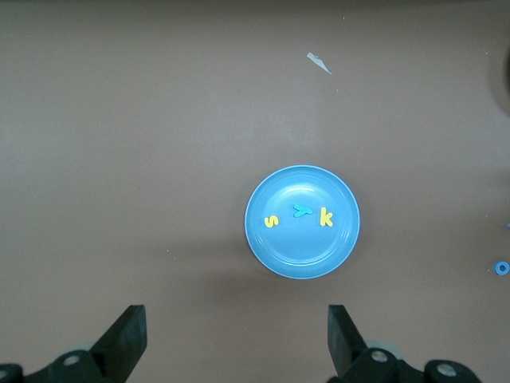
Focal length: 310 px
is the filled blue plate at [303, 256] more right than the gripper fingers yes
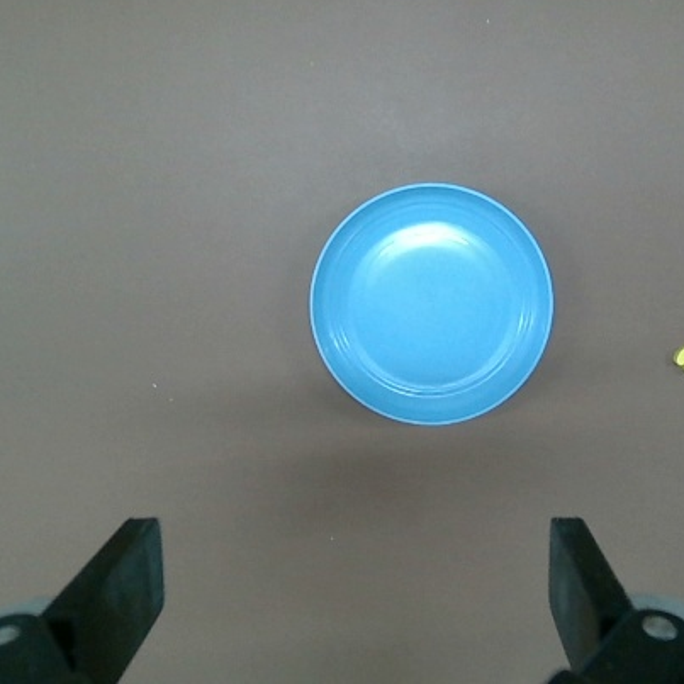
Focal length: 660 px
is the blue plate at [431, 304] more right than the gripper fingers yes
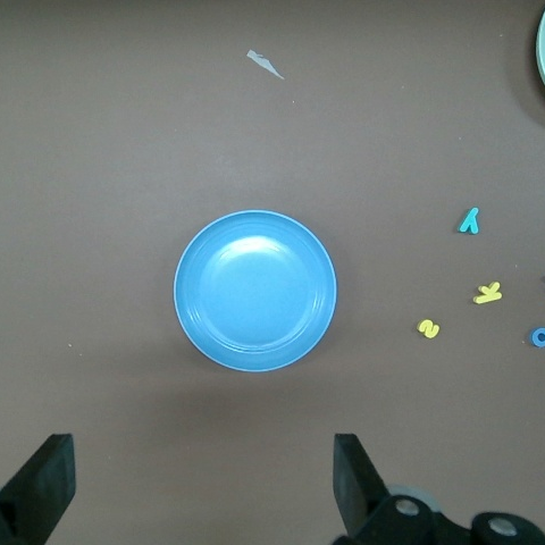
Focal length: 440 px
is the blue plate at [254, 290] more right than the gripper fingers yes
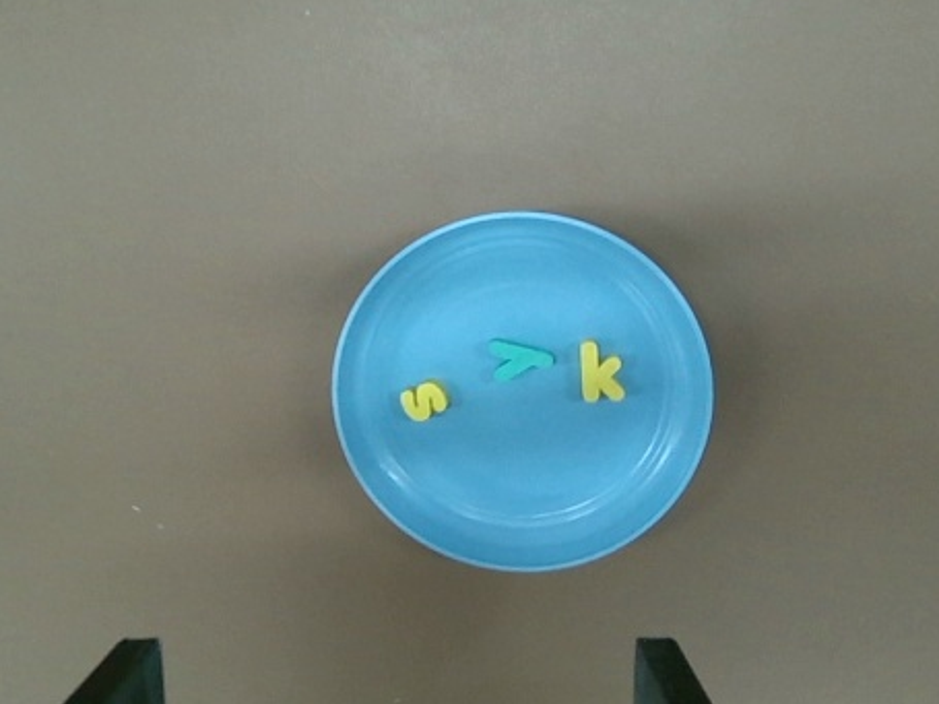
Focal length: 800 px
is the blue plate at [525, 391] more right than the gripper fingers yes
